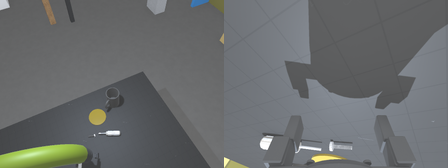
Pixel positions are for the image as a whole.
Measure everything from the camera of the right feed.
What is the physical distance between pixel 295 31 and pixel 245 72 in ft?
0.27

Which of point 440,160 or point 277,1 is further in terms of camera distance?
point 440,160

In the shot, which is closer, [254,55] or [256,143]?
[254,55]

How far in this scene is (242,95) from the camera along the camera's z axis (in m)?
0.17

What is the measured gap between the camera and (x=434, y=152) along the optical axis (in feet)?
0.64

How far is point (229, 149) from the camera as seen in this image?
353mm

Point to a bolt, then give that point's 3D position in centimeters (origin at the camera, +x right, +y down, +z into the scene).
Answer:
[333, 146], at (-0.3, 10.2, 21.6)

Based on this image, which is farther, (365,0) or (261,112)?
(261,112)

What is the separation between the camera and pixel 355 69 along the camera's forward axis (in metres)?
0.12

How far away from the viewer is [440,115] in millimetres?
141

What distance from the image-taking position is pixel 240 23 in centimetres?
10.3

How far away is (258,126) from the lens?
227mm

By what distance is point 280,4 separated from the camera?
0.294 feet

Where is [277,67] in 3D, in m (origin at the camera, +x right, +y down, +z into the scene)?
(-0.057, -0.016, 0.128)

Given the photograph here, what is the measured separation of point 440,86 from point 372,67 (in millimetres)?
63

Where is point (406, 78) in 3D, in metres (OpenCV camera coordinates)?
(0.061, -0.005, 0.115)

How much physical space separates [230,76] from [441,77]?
0.21m

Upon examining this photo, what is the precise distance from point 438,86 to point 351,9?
99mm
